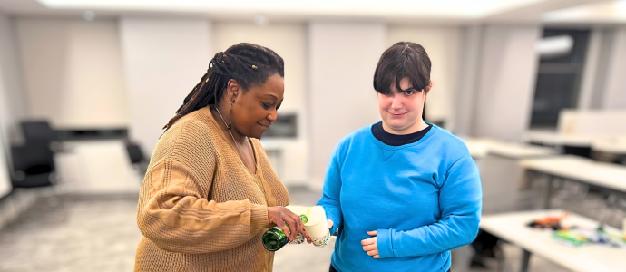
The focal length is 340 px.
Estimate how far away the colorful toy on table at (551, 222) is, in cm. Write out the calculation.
Opposite edges: (527, 224), (569, 214)
Actual size ≈ 28.8 cm
Apparent size = sqrt((569 - 527)^2 + (224 - 214)^2) = 43 px
Distance = focal length * actual size / apparent size = 340 * 28.8 / 43 = 227.7 cm
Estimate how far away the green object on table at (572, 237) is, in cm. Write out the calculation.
Opposite edges: (554, 231), (587, 242)
Actual size ≈ 20.9 cm
Apparent size = sqrt((587 - 554)^2 + (242 - 231)^2) = 35 px
Distance = focal length * actual size / apparent size = 340 * 20.9 / 35 = 203.0 cm
